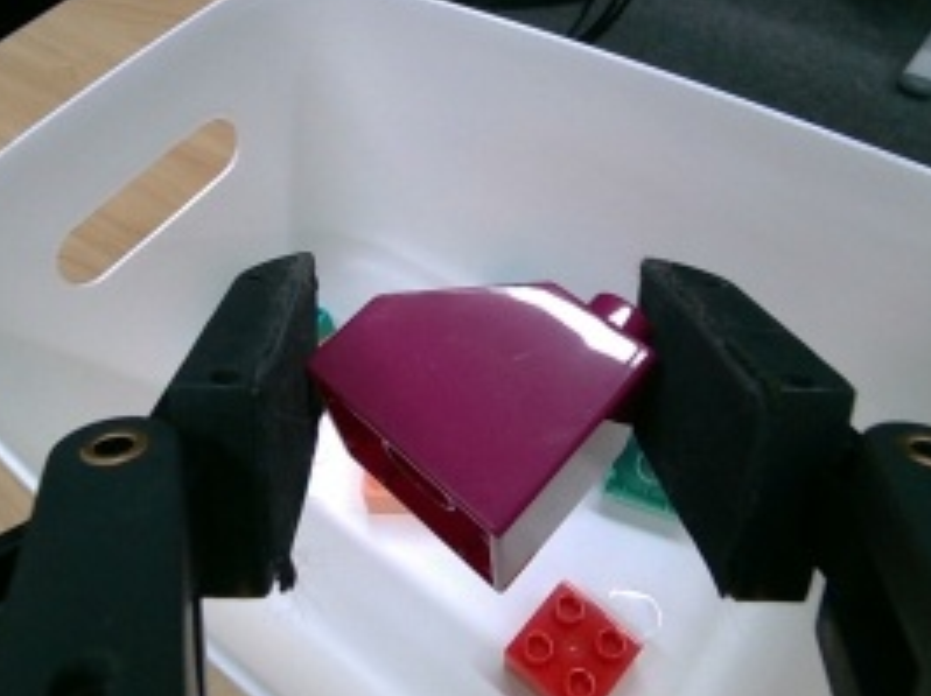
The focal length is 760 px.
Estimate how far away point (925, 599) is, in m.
0.055
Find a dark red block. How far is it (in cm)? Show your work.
Location: (481, 389)
Edge pixels: (394, 294), (596, 477)
Apparent size = √((596 - 394)² + (477 - 294)²) = 273 px
Real size ≈ 3.5 cm
Distance from the camera = focal length · real size / apparent size = 760 · 3.5 / 273 = 9.7 cm
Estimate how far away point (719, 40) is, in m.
1.502
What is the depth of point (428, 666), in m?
0.259
